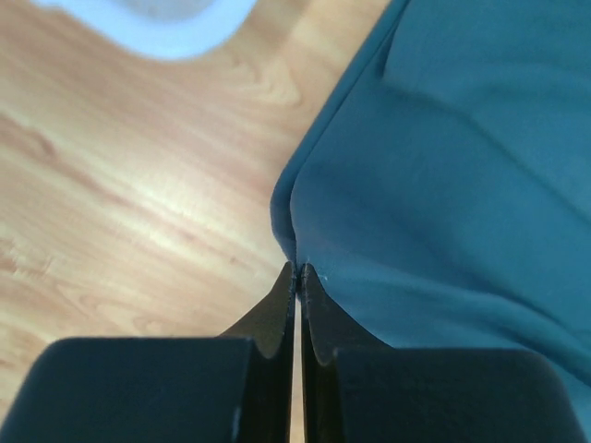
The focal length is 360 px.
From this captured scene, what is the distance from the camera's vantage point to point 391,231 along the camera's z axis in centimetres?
27.8

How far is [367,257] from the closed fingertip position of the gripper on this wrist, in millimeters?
134

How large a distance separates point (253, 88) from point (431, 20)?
0.129 m

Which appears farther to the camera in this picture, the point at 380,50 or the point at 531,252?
the point at 531,252

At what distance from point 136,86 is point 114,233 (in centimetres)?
10.6

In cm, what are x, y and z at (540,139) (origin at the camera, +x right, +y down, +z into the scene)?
(18.1, -6.4, 27.0)

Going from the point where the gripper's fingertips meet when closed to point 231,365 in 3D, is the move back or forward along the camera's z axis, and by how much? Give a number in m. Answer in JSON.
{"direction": "back", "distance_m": 0.117}

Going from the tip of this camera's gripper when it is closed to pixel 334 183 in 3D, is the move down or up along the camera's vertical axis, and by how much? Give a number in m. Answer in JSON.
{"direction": "up", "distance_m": 0.050}

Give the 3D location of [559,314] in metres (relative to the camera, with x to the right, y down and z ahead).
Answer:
(0.225, 0.079, 0.311)

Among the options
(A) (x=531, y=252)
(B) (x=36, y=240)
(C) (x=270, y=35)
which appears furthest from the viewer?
(A) (x=531, y=252)

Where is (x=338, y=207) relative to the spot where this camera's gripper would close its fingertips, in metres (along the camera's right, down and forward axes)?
(0.028, -0.033, 0.118)

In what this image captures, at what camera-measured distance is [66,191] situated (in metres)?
0.251

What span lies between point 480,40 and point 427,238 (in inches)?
5.74

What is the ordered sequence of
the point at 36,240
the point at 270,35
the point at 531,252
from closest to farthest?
the point at 270,35 < the point at 36,240 < the point at 531,252

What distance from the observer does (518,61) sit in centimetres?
25.2

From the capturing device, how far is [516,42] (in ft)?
0.815

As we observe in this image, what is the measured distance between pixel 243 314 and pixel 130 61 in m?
0.198

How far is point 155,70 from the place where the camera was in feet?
0.777

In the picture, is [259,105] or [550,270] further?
[550,270]

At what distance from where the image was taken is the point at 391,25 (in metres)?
0.241

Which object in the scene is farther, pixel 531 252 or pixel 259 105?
pixel 531 252

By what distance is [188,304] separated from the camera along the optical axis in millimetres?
282

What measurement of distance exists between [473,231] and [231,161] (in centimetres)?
19.5

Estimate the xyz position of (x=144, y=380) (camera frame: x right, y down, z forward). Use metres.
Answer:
(-0.014, 0.014, 0.031)

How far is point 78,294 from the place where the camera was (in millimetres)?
272

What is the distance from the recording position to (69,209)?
0.255 meters

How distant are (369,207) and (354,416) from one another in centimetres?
24.8
